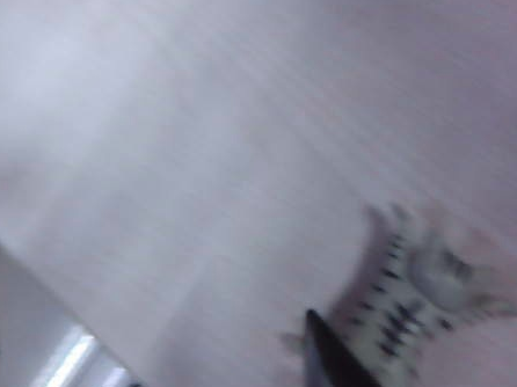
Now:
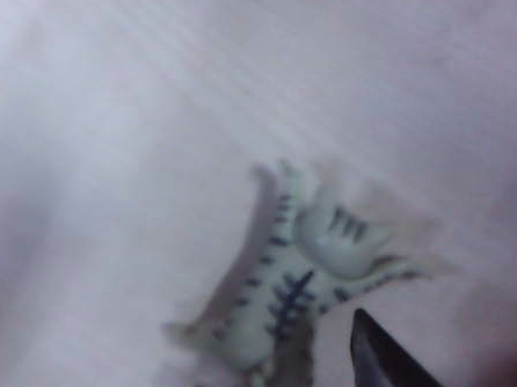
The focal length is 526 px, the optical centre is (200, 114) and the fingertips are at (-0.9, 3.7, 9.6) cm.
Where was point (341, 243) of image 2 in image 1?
[448, 282]
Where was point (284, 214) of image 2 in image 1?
[396, 252]
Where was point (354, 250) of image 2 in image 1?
[459, 289]
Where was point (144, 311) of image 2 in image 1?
[263, 321]
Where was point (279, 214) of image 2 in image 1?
[392, 252]
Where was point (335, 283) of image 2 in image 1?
[442, 314]
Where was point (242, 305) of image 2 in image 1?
[356, 324]
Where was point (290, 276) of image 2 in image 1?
[401, 304]
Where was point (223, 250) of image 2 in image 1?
[336, 276]
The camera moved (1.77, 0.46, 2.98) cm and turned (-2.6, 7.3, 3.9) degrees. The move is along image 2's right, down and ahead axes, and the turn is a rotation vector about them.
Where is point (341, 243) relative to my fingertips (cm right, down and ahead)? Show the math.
Match in image 1: (448, 282)
Lens distortion: small
Without the rotation = (448, 282) rotated by (2.6, -7.3, -3.9) degrees = (377, 234)
Shift in x = 377 - 341 = 36 px
Pixels from centre = 377 - 200 = 177 px
Depth = (focal length * move right - pixels from centre * move ahead) / shift = (526 * 1.77 - 177 * 2.98) / 36 = (931.02 - 527.46) / 36 = 403.56 / 36 = 11.2 cm
Right of the camera = (x - centre x) * depth / focal length = (341 - 200) * 11.2 / 526 = 3.0 cm
Down from the camera = (y - centre y) * depth / focal length = (243 - 114) * 11.2 / 526 = 2.7 cm
Offset = (right, down, depth) - fingertips = (3.0, 2.7, 11.2) - (-0.9, 3.7, 9.6) = (3.9, -1.0, 1.6) cm
Between the fingers? no
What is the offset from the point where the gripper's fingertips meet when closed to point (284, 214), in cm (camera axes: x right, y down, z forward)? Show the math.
Match in image 1: (396, 252)
Lens distortion: small
Without the rotation = (396, 252) rotated by (2.6, -7.3, -3.9) degrees = (329, 211)
Shift in x = 329 - 284 = 45 px
Pixels from centre = 329 - 200 = 129 px
Depth = (focal length * move right - pixels from centre * move ahead) / shift = (526 * 1.77 - 129 * 2.98) / 45 = (931.02 - 384.42) / 45 = 546.6 / 45 = 12.1 cm
Right of the camera = (x - centre x) * depth / focal length = (284 - 200) * 12.1 / 526 = 1.9 cm
Down from the camera = (y - centre y) * depth / focal length = (214 - 114) * 12.1 / 526 = 2.3 cm
Offset = (right, down, depth) - fingertips = (1.9, 2.3, 12.1) - (-0.9, 3.7, 9.6) = (2.8, -1.4, 2.5) cm
Between the fingers? no
